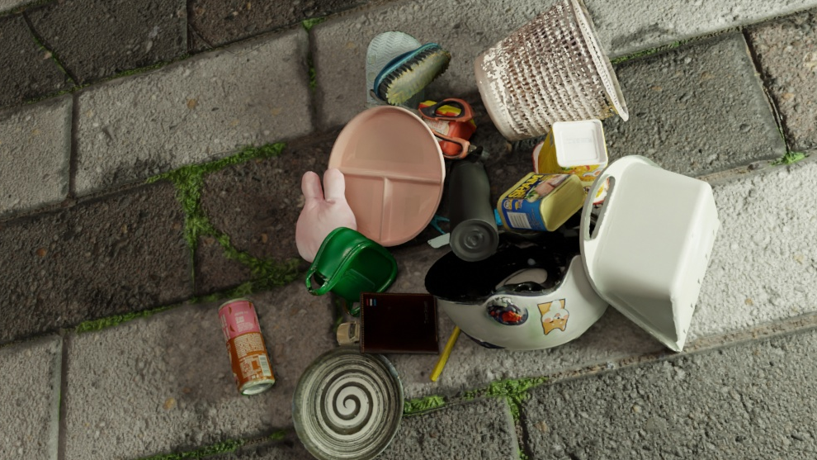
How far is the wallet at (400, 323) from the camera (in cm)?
116.6
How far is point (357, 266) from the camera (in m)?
1.15
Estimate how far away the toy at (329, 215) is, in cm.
124.9
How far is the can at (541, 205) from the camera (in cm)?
108.6
